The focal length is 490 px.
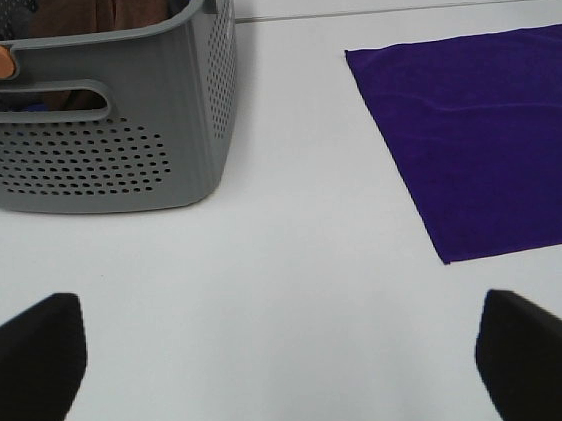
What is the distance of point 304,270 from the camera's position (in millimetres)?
419

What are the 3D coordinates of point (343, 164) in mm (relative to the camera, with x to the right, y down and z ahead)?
(63, -47, 497)

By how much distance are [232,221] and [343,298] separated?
125mm

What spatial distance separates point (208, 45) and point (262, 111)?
0.546 ft

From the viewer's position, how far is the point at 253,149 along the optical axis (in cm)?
51.6

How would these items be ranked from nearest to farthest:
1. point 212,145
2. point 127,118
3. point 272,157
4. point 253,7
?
point 127,118 < point 212,145 < point 272,157 < point 253,7

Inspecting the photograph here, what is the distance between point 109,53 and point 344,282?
248mm

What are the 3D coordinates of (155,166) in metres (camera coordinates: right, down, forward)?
(-0.106, -0.037, 0.415)

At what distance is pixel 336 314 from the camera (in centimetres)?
39.2

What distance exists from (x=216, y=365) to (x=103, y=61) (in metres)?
0.229

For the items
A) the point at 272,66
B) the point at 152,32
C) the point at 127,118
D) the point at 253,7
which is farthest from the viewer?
the point at 253,7

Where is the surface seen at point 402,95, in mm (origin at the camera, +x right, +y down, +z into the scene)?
(139, -131, 561)

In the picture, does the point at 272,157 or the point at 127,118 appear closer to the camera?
the point at 127,118

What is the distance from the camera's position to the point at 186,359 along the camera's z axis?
14.72 inches

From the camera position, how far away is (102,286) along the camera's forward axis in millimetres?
416

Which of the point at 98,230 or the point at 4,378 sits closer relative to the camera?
the point at 4,378

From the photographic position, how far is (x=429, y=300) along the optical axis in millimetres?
398

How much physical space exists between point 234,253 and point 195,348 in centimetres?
8.9

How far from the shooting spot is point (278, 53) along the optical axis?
62.8 centimetres

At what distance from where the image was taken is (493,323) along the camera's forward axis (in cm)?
11.5

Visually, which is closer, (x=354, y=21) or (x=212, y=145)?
(x=212, y=145)

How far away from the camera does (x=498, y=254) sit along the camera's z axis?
0.424m

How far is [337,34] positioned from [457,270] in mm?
376
